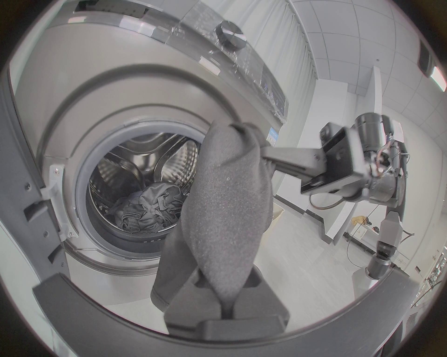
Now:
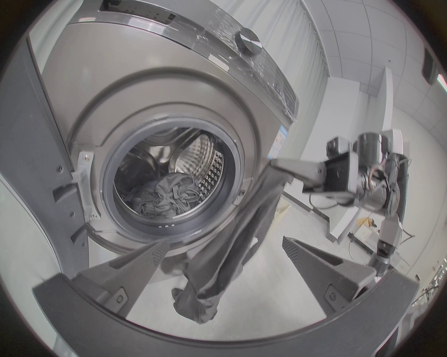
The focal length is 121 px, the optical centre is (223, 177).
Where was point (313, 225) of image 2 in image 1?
[307, 227]
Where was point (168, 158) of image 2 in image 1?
[153, 166]
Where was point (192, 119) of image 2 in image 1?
[168, 123]
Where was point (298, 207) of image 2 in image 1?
[291, 210]
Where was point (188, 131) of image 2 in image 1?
[173, 137]
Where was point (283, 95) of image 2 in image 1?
[272, 94]
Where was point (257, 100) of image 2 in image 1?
[243, 100]
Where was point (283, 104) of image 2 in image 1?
[272, 104]
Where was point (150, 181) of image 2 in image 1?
[135, 192]
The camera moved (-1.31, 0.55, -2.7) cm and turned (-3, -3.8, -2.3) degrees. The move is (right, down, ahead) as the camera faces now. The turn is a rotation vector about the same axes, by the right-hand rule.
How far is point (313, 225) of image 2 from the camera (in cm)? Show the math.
In image 1: (307, 227)
Lens distortion: too large to triangulate
Depth by eye ~ 153.2 cm
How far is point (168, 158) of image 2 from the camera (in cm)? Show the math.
In image 1: (153, 166)
Lens distortion: too large to triangulate
Depth by eye ~ 46.7 cm
